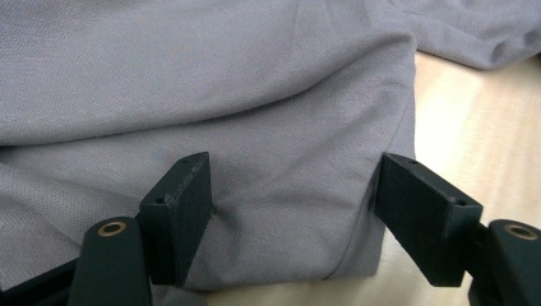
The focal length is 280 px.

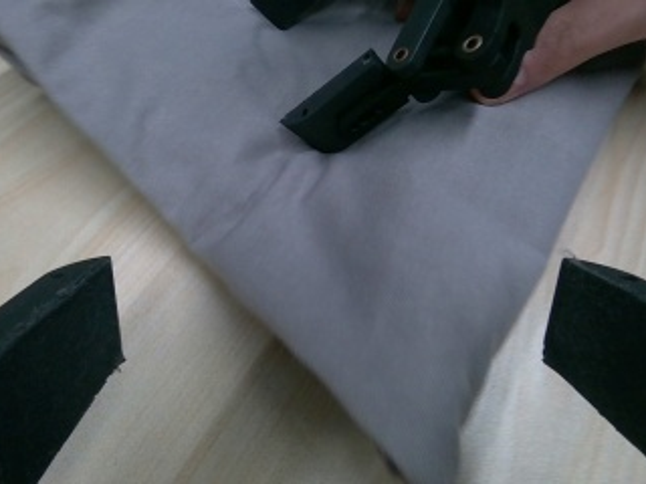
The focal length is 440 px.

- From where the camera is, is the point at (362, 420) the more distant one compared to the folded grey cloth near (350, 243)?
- no
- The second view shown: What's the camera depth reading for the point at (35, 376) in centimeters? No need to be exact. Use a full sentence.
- The point at (35, 376) sits 6 cm from the camera.
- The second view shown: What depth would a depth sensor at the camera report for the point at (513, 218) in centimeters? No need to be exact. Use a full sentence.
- Relative to the camera, the point at (513, 218) sits at a depth of 14 cm.
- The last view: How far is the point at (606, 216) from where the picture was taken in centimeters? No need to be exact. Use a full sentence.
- The camera sees the point at (606, 216) at a depth of 17 cm.
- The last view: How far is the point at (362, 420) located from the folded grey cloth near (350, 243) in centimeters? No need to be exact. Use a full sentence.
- Measured point to point, the point at (362, 420) and the folded grey cloth near (350, 243) are 5 cm apart.
